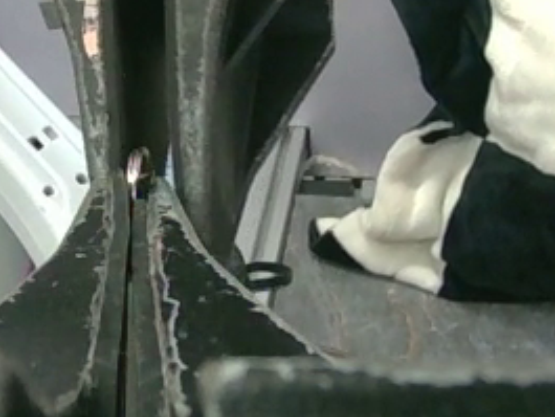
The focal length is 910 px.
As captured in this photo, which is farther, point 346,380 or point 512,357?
point 512,357

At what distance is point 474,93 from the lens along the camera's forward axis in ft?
1.858

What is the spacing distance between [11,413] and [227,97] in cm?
13.6

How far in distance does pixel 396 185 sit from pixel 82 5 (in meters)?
0.459

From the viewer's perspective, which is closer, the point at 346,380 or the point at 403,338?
the point at 346,380

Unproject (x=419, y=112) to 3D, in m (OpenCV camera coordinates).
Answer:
(0.111, -0.079, 0.744)

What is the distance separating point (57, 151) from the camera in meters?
0.459

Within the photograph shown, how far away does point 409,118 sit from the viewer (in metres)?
0.749

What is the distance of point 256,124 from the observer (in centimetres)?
19.1

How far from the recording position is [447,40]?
1.837 feet

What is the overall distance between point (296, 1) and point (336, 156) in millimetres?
578

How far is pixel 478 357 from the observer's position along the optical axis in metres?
0.583

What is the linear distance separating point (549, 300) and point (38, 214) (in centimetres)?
32.7

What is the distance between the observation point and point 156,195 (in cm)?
13.2

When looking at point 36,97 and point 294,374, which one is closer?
point 294,374

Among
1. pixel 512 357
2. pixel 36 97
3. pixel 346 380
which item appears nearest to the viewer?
pixel 346 380

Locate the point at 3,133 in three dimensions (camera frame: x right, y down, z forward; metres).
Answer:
(-0.141, -0.038, 0.450)

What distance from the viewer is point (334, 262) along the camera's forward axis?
0.651 meters

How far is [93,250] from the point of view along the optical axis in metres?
0.107

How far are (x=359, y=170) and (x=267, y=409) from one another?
0.726 m

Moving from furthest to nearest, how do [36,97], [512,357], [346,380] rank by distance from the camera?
[512,357] > [36,97] > [346,380]

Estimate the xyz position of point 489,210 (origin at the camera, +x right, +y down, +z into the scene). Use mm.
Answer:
(122, -1, 565)

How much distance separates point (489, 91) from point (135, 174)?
435 mm
